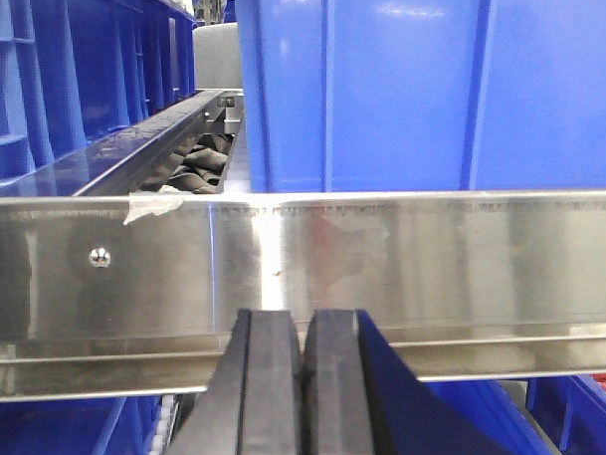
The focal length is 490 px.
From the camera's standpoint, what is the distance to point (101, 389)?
9.73 inches

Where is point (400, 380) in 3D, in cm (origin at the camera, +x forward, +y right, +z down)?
(8.9, 1.7, 2.7)

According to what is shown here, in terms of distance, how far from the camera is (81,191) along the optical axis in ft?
0.84

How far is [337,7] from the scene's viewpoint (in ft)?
0.71

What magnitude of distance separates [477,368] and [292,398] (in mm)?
200

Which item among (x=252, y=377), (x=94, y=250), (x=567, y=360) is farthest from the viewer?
(x=567, y=360)

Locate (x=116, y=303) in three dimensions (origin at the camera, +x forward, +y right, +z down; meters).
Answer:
(0.223, -0.083, 0.034)

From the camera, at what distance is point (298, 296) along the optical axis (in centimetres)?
23.3

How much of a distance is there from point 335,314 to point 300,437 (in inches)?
1.38

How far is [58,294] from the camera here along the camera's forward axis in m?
0.22

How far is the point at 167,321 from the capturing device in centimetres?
22.6

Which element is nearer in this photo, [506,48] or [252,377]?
[252,377]

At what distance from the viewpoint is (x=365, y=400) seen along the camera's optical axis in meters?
0.09

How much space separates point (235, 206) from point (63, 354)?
0.11 meters

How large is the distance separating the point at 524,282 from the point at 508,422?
691mm

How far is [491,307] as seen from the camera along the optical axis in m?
0.25

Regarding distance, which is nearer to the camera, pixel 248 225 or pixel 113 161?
pixel 248 225

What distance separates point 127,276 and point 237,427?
0.16 meters

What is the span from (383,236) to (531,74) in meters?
0.10

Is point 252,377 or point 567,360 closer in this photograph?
point 252,377

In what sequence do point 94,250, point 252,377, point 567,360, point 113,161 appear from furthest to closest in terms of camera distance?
1. point 113,161
2. point 567,360
3. point 94,250
4. point 252,377

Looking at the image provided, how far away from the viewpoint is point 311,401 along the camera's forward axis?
0.291ft

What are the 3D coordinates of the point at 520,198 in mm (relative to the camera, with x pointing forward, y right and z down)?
(235, 102, -14)
